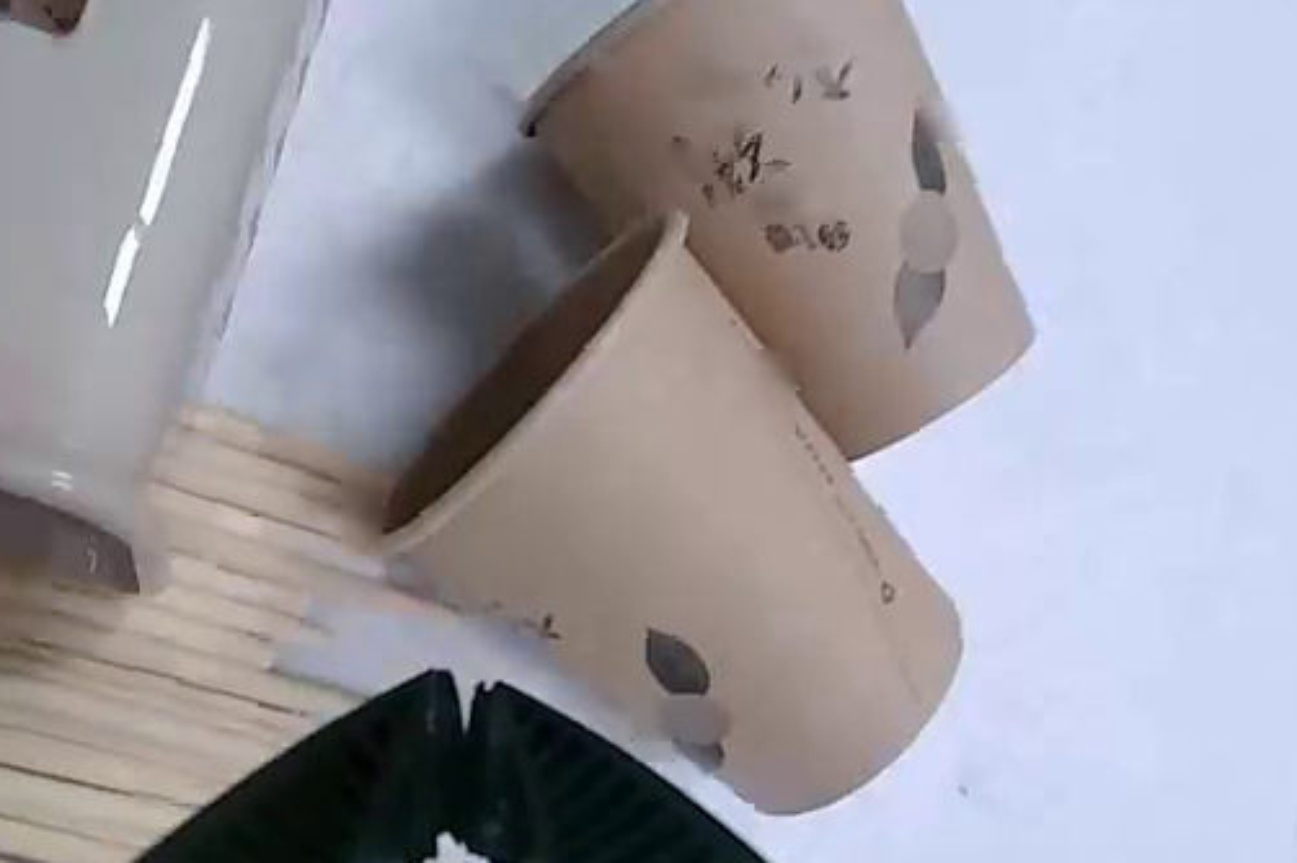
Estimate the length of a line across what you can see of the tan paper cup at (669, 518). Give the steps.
True size ≈ 10.3 cm
Edge pixels: (508, 356), (900, 749)
Apparent size = sqrt((900 - 508)^2 + (749 - 356)^2) = 555 px
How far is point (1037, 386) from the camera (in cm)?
26.4
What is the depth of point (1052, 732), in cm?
25.6
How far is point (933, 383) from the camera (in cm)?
20.5
